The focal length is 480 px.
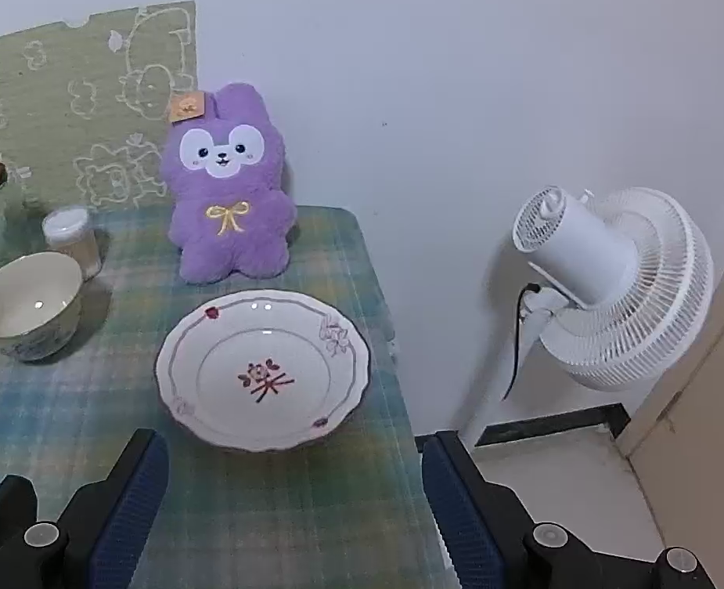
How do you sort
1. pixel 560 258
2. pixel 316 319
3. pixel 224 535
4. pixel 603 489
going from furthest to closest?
pixel 603 489, pixel 560 258, pixel 316 319, pixel 224 535

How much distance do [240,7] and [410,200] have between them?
34.5 cm

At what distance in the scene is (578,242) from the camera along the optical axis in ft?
1.728

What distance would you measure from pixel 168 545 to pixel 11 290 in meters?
0.304

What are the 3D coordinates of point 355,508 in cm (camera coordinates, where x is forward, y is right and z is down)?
(32.5, -0.1, 15.4)

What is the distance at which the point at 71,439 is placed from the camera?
334 mm

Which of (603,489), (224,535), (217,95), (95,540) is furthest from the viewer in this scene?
(603,489)

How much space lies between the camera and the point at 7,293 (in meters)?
0.387

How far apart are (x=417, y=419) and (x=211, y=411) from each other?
0.737m

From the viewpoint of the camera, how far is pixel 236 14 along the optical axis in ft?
1.518

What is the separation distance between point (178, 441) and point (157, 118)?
1.268 feet

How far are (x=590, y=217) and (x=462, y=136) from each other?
201 mm

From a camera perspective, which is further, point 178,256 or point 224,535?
point 178,256

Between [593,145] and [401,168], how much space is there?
313 millimetres

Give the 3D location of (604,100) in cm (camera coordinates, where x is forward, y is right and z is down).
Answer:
(61.2, 36.8, -28.5)

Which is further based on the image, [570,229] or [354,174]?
[354,174]

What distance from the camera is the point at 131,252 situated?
0.532 metres

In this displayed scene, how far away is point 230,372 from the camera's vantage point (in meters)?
0.403

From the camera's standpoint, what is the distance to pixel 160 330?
441 millimetres

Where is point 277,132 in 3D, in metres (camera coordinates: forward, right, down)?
(0.515, -0.091, -0.182)

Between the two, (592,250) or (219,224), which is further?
(592,250)

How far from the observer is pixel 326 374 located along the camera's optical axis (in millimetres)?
410

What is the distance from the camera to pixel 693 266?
0.477 metres
